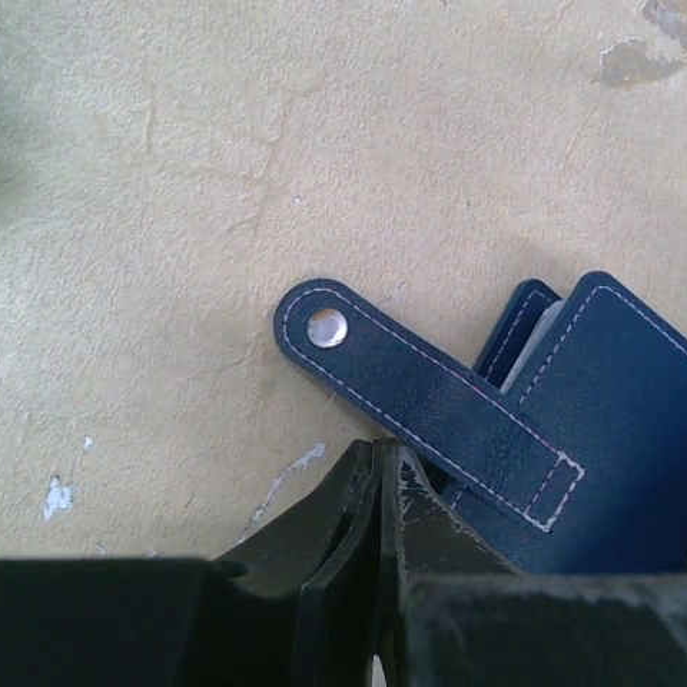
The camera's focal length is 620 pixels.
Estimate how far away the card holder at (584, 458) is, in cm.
15.0
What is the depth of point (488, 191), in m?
0.168
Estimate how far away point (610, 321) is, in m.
0.149
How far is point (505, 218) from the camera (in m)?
0.170
